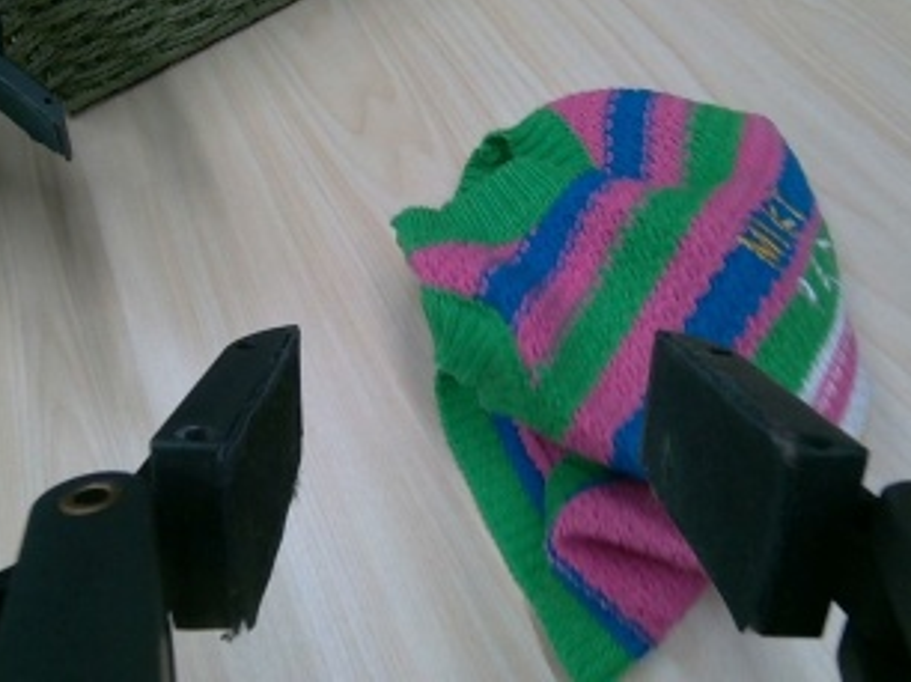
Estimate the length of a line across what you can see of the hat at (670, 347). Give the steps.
Real size ≈ 13.3 cm
Opposite edges: (452, 457), (838, 264)
Apparent size = √((838 − 452)² + (457 − 264)²) = 432 px
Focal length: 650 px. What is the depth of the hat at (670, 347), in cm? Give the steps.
Distance from the camera = focal length × real size / apparent size = 650 × 13.3 / 432 = 20.0 cm
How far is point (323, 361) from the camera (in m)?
0.252
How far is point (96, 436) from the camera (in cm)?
26.2
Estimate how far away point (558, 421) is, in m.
0.178
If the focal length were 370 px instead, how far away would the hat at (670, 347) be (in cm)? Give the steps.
Distance from the camera = focal length × real size / apparent size = 370 × 13.3 / 432 = 11.4 cm
